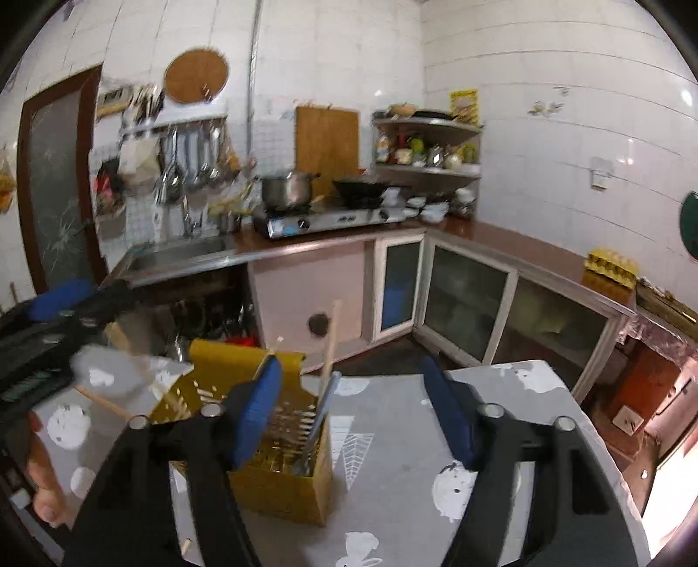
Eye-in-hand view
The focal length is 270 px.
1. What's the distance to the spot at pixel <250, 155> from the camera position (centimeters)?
126.3
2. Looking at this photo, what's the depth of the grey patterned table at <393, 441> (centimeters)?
29.1
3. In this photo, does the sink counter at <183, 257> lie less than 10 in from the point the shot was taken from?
No
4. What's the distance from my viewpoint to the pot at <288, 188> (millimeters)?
1118
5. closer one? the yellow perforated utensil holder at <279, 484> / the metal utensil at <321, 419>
yellow perforated utensil holder
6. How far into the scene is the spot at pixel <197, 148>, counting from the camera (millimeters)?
1095
